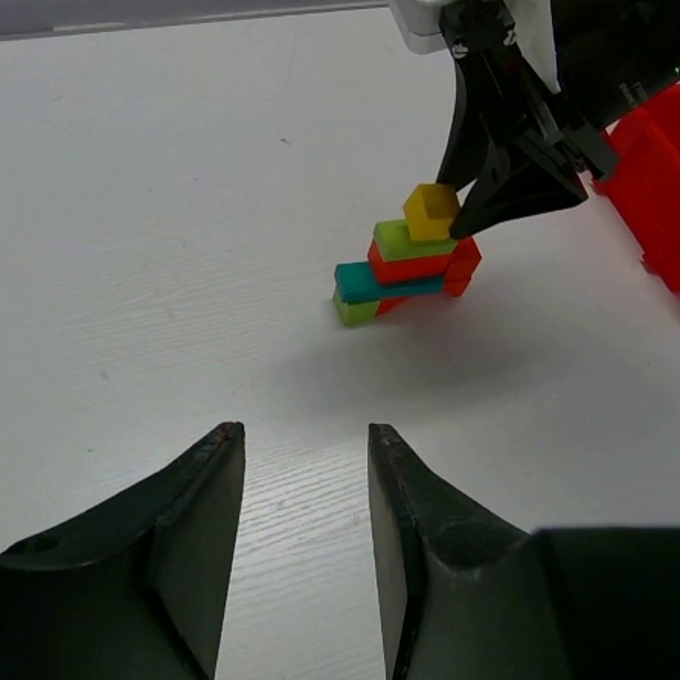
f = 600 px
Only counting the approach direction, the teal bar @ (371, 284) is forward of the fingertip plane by 22.6 centimetres.
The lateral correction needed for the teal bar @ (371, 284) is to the right.
